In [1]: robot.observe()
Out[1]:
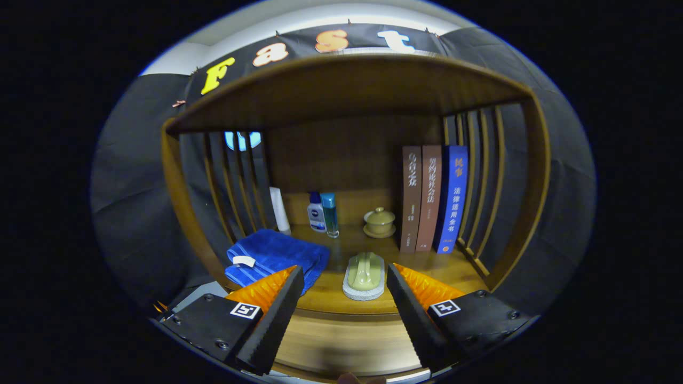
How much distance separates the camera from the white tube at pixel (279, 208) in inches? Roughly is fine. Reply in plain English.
About 18 inches from the camera.

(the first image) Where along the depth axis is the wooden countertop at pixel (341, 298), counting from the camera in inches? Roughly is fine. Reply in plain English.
About 10 inches from the camera.

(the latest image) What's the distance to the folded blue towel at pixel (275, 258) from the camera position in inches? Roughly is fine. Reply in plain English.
Roughly 12 inches from the viewpoint.

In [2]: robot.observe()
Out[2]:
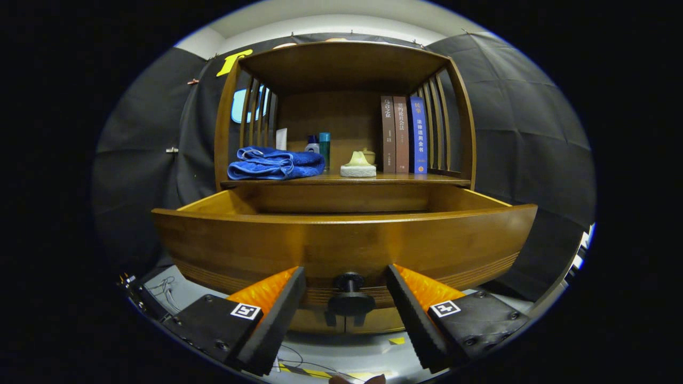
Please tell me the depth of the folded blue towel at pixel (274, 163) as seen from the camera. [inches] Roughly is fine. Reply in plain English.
Depth: 12 inches.

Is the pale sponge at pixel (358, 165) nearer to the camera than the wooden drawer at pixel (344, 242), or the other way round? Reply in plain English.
It's the wooden drawer.

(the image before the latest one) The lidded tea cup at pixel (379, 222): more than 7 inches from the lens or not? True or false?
True.

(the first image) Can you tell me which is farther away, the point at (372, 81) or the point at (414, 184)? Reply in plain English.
The point at (414, 184).

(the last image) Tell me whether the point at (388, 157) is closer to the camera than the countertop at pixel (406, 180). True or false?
False.

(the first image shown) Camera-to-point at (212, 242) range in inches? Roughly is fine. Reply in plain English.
It's 38 inches away.

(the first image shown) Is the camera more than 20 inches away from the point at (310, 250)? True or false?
False.

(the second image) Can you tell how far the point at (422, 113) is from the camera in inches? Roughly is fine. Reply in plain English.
16 inches, roughly.

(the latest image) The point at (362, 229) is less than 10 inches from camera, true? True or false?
True.

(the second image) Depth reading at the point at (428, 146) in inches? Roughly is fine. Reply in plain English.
Approximately 19 inches.

